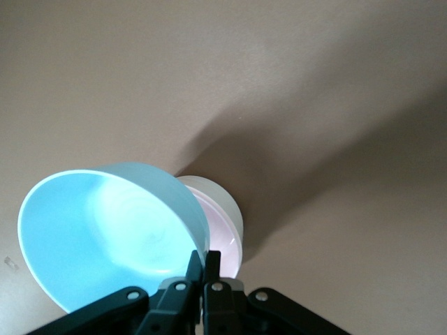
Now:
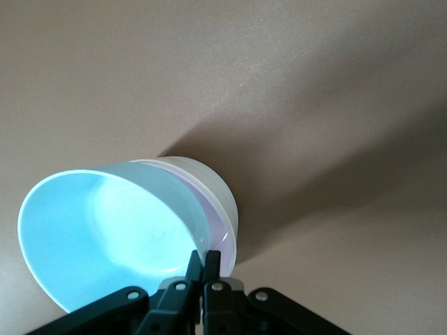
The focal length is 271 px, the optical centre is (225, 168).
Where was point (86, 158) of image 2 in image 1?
hidden
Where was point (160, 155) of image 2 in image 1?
[176, 173]
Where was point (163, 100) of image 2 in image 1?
[176, 129]
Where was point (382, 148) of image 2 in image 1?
[357, 164]
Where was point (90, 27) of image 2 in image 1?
[114, 72]
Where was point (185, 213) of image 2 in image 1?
moved
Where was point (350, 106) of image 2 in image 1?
[329, 132]
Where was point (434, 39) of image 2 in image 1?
[389, 80]
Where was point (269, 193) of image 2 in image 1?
[268, 203]
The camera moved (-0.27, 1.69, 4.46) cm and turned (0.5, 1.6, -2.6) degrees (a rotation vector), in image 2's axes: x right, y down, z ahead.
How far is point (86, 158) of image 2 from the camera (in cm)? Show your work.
Same point in image 1: hidden, so can't triangulate
Depth by eye: about 26.4 cm
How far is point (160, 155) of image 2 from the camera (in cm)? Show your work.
Same point in image 1: (176, 173)
Lens distortion: small
Without the rotation = (176, 173) rotated by (-0.5, -1.6, 2.6) degrees = (168, 173)
Disparity in y = 173 - 155 = 18 px
Pixels from centre = 173 - 168 = 5 px
Depth = (focal length * move down - pixels from centre * move ahead) / disparity = (271 * 1.69 - 5 * 4.46) / 18 = (457.99 - 22.3) / 18 = 435.69 / 18 = 24.2 cm
